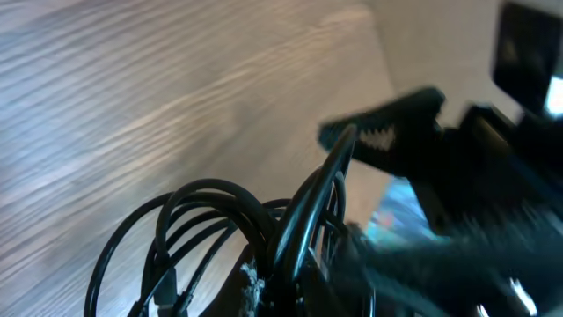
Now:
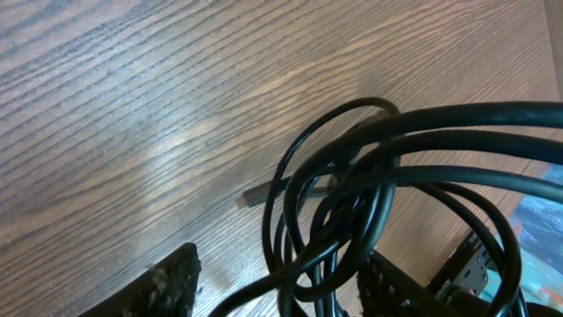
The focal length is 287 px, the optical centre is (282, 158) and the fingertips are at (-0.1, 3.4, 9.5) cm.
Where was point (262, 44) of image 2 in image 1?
[131, 81]
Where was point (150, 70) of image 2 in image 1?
out of view
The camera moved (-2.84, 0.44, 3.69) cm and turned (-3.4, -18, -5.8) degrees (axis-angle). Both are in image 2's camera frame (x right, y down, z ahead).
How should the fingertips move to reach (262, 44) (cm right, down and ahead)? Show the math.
In image 1: (131, 81)
Lens distortion: small
Without the rotation = (131, 81) rotated by (3.4, 18, 5.8) degrees = (239, 62)
Shift in x = 239 − 262 = -23 px
Pixels from centre = 239 − 282 = -43 px
Depth = (focal length × move right − pixels from centre × move ahead) ÷ shift = (287 × (-2.84) − (-43) × 3.69) ÷ (-23) = (-815.08 − (-158.67)) ÷ (-23) = -656.41 ÷ (-23) = 28.5 cm
Right of the camera = (x − centre x) × depth ÷ focal length = (262 − 282) × 28.5 ÷ 287 = -2.0 cm
Down from the camera = (y − centre y) × depth ÷ focal length = (44 − 158) × 28.5 ÷ 287 = -11.3 cm
Offset = (right, down, depth) − fingertips = (-2.0, -11.3, 28.5) − (-0.1, 3.4, 9.5) = (-1.9, -14.7, 19.0) cm
Between the fingers? no
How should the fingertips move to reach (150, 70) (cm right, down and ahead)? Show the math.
In image 1: out of view, so can't triangulate
Depth ≈ 23.2 cm
Right of the camera ≈ -10.7 cm
Down from the camera ≈ -7.3 cm
Offset = (right, down, depth) − fingertips = (-10.7, -7.3, 23.2) − (-0.1, 3.4, 9.5) = (-10.6, -10.7, 13.7) cm
Between the fingers? no
